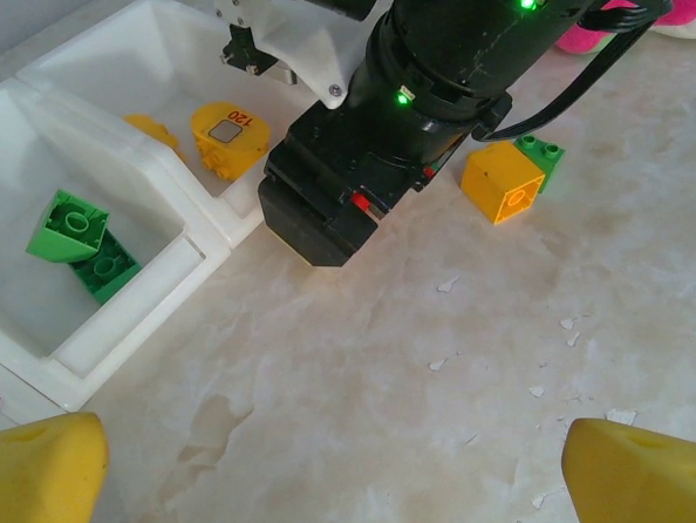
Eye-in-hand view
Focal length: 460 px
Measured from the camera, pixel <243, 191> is 28 cm away.
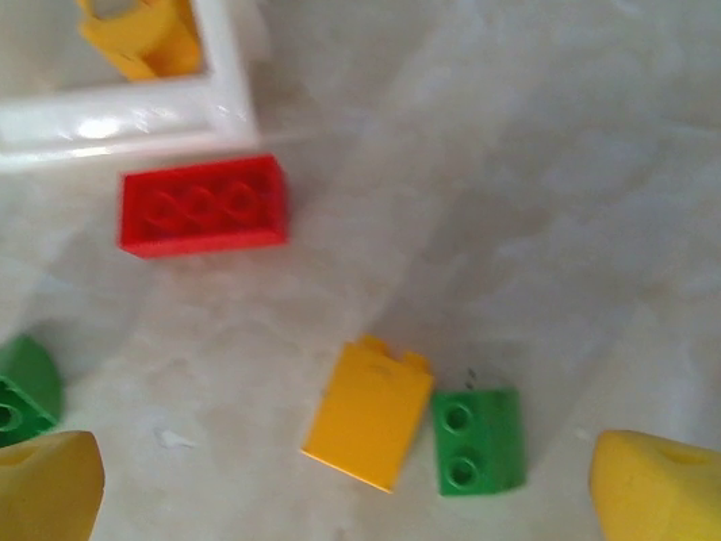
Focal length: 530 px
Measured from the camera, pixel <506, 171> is 21 cm away.
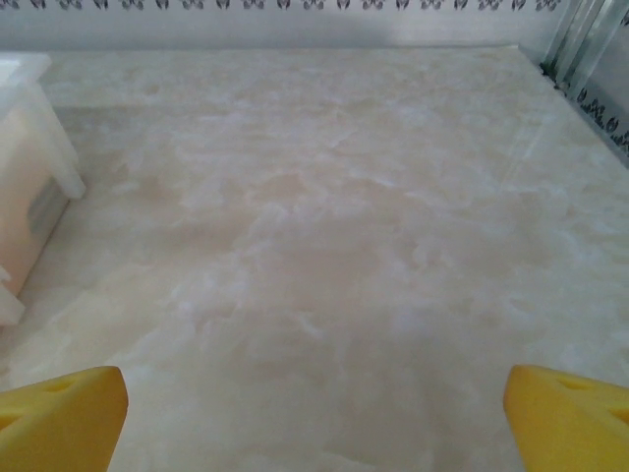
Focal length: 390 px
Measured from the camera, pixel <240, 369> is 18 cm away.
